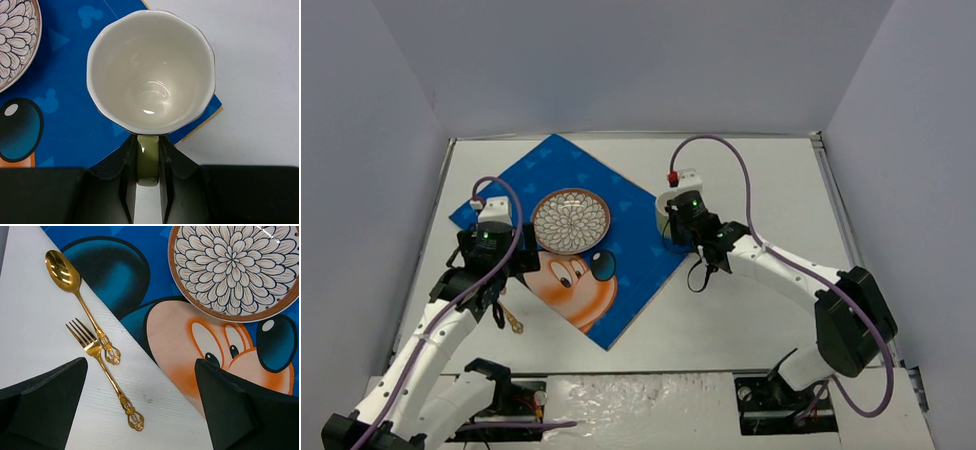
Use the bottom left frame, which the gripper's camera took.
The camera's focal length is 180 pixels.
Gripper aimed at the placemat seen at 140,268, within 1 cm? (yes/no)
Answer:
No.
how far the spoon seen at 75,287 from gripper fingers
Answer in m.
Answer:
0.209 m.
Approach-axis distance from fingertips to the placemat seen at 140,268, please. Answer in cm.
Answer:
19.5 cm.
